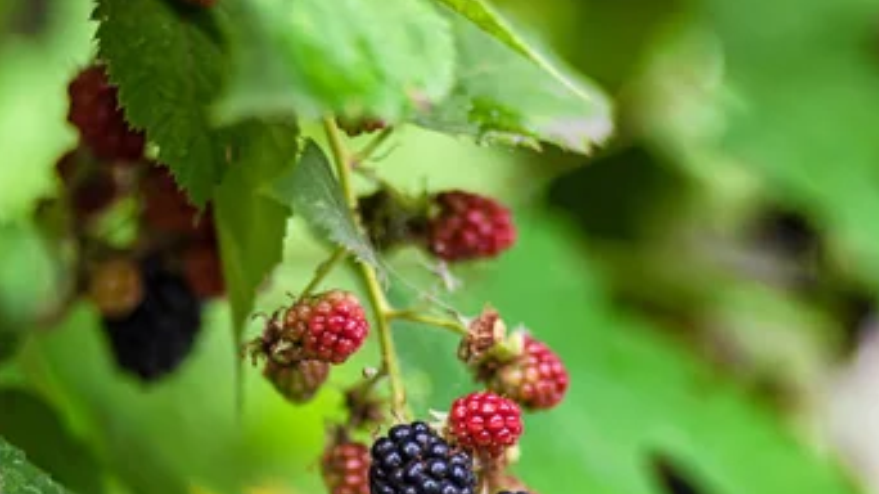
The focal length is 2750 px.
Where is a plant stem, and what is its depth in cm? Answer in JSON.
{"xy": [368, 279], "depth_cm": 43.2}
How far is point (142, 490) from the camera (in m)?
0.540
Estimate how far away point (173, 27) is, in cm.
42.9
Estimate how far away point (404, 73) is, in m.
0.386
